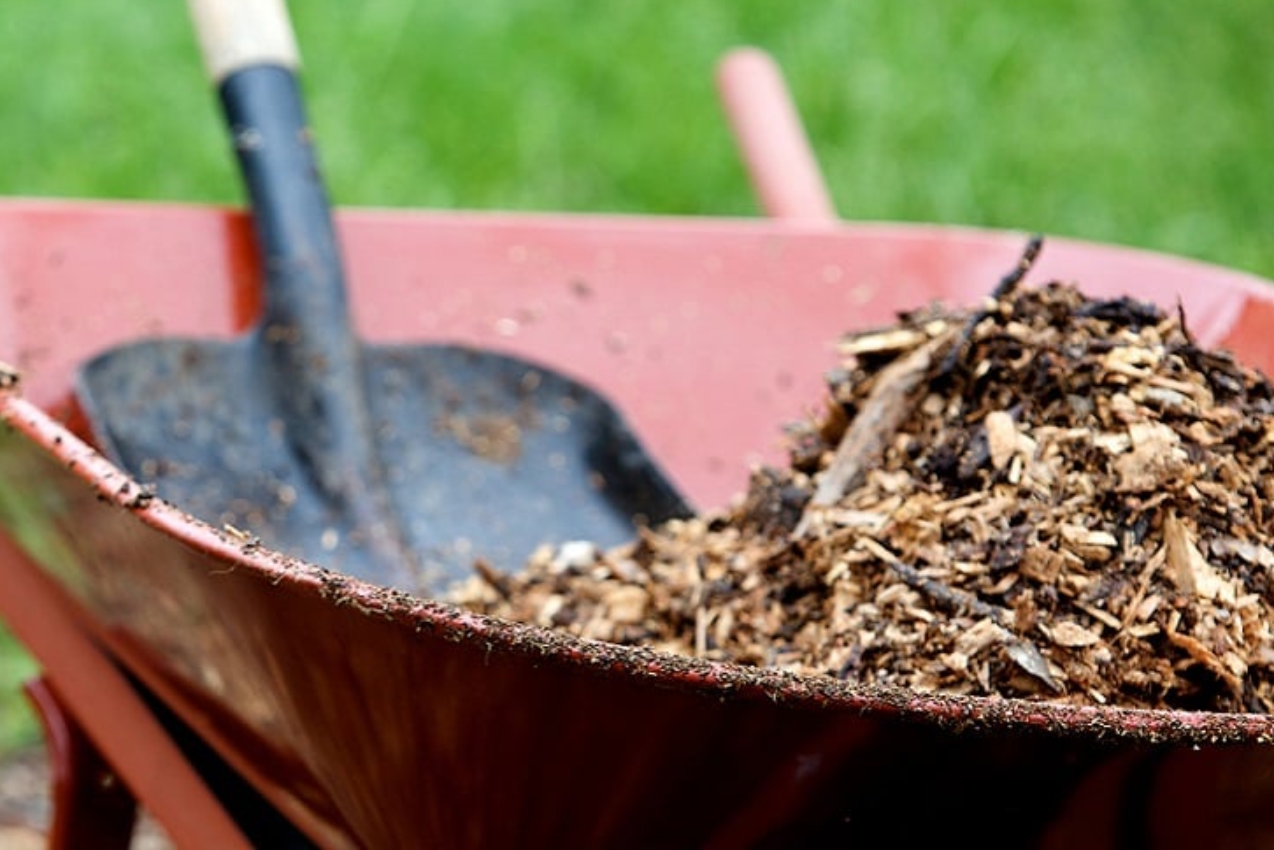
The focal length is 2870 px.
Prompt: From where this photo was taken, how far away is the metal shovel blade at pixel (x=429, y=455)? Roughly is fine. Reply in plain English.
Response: Roughly 1149 millimeters from the viewpoint.

